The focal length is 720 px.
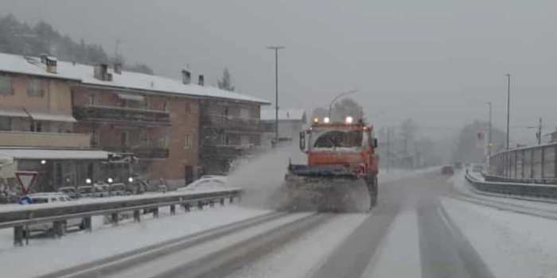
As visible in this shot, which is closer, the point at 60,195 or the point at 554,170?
the point at 60,195

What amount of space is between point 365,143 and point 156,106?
4404 centimetres

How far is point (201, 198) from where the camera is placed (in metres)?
24.4

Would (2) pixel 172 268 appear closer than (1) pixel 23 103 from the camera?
Yes

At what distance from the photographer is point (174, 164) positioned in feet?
225

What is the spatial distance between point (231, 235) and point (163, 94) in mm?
52111

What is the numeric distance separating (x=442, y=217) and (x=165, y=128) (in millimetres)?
47198

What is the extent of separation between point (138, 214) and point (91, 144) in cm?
4143

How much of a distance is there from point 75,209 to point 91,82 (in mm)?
45977

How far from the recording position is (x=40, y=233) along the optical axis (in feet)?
52.0

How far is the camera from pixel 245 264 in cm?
1159

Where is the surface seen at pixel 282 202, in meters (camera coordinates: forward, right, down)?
(25.16, 0.13, 2.24)

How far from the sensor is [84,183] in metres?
51.1

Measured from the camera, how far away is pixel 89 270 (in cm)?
1109

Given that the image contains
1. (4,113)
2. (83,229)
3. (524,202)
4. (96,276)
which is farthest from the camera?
(4,113)

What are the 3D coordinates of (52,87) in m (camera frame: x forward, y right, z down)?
(54.41, -17.04, -3.88)

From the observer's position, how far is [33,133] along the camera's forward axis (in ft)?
159

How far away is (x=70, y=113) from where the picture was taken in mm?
56438

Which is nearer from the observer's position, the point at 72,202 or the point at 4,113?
the point at 72,202

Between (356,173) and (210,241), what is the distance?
393 inches

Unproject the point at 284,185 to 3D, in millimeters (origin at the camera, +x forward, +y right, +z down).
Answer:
(25188, 209, 1628)

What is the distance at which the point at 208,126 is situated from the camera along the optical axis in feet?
238

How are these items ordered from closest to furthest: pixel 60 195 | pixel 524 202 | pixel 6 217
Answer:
pixel 6 217, pixel 60 195, pixel 524 202
